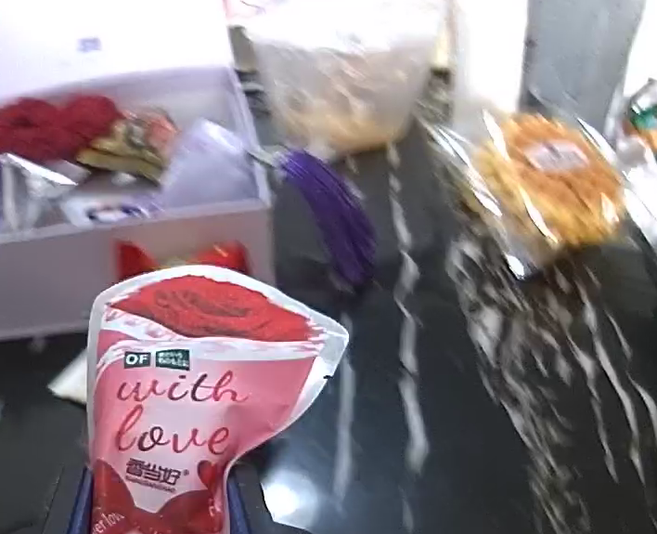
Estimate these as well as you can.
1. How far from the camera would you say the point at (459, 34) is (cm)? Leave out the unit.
39
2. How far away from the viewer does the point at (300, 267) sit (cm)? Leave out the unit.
31
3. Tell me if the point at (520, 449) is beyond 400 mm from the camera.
No.
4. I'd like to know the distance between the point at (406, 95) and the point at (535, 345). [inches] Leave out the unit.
9
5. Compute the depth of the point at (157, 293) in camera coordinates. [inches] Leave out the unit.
6
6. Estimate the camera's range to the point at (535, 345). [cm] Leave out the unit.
27
